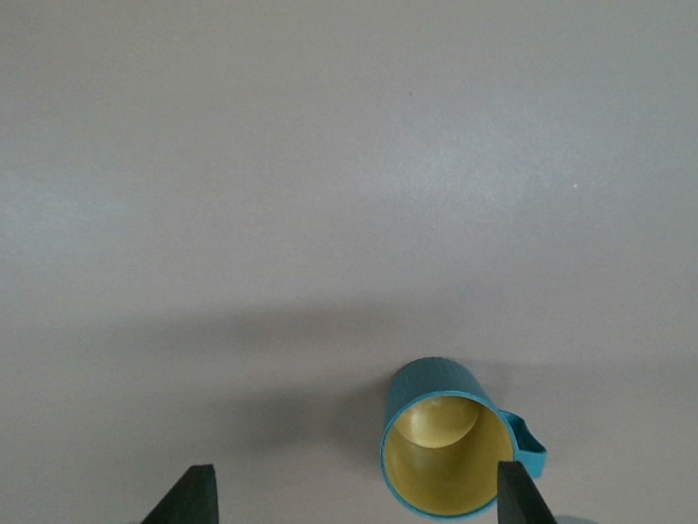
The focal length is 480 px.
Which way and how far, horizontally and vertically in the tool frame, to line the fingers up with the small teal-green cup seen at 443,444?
Right 5.5 centimeters / down 7.9 centimeters.
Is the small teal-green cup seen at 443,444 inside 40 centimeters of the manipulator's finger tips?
Yes.
